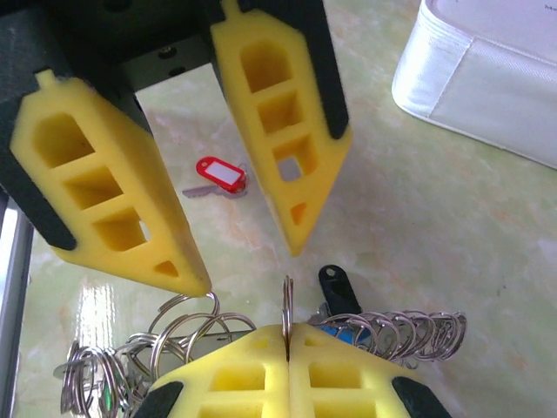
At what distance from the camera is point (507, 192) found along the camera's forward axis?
1.006 ft

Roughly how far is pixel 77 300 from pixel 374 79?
1.171ft

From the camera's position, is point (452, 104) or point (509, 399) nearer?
point (509, 399)

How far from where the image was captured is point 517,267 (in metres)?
0.266

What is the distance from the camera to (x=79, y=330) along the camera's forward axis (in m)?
0.218

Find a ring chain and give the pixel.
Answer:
(409, 334)

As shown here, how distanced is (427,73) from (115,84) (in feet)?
0.972

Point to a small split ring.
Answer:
(287,300)

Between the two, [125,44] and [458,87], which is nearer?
[125,44]

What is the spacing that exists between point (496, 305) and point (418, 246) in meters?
0.068

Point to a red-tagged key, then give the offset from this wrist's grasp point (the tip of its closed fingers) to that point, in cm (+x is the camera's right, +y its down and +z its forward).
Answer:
[219, 174], offset (-5.4, -6.6, 19.6)

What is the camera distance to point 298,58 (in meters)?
0.078

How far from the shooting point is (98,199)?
86 mm

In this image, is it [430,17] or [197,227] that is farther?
[430,17]

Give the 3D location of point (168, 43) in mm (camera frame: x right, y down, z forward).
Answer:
(-36, -53, 107)

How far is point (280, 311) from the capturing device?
23.5cm

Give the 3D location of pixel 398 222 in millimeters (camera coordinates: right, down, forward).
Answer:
(97, 11, 281)

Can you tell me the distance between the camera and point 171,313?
0.749 feet

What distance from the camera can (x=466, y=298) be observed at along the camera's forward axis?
0.818ft

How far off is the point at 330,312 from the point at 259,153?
0.573 ft
